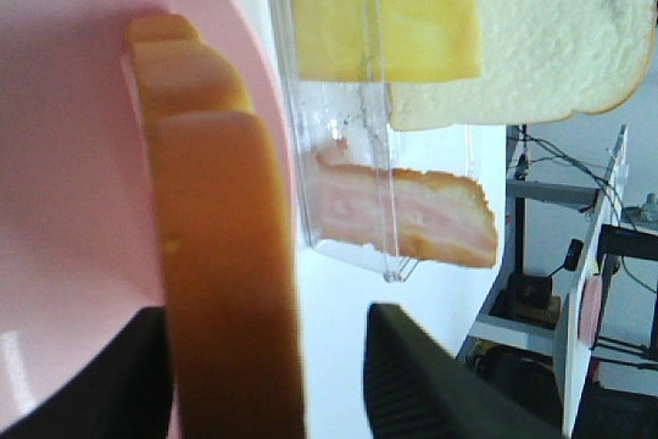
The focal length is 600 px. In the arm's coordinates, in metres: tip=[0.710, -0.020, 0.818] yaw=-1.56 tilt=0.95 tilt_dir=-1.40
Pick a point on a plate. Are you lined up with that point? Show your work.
Plate: at (17, 261)
Spot straight below the gripper: (10, 257)
Offset right in the picture ≈ 0.002 m
Offset up in the picture ≈ -0.002 m
Picture right, in the arm's axes = (cos(yaw), sin(yaw)) = (cos(-1.56), sin(-1.56)) = (0.011, -1.000)
Picture up, in the arm's axes = (-sin(yaw), cos(yaw)) = (1.000, 0.011)
Move = offset right · picture right + offset up · picture up = 0.002 · (0.011, -1.000) + (-0.002) · (1.000, 0.011) = (-0.002, -0.002) m
New position = tip + move = (0.710, -0.020) + (-0.002, -0.002) = (0.708, -0.022) m
Length of the move = √((-0.002)² + (-0.002)²) = 0.003 m
Lined up (within 0.02 m)? 0.003 < 0.02, so yes
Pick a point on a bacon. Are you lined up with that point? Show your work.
Bacon: at (445, 218)
Spot straight below the gripper: (10, 257)
Offset right in the picture ≈ 0.154 m
Offset up in the picture ≈ -0.011 m (as if seen from straight overhead; perspective puts the point's pixel above the landing spot)
Picture right, in the arm's axes = (cos(yaw), sin(yaw)) = (cos(-1.56), sin(-1.56)) = (0.011, -1.000)
Picture up, in the arm's axes = (-sin(yaw), cos(yaw)) = (1.000, 0.011)
Move = offset right · picture right + offset up · picture up = 0.154 · (0.011, -1.000) + (-0.011) · (1.000, 0.011) = (-0.009, -0.154) m
New position = tip + move = (0.710, -0.020) + (-0.009, -0.154) = (0.701, -0.174) m
Length of the move = √((-0.009)² + (-0.154)²) = 0.154 m
Lined up (within 0.02 m)? 0.154 ≥ 0.02, so no
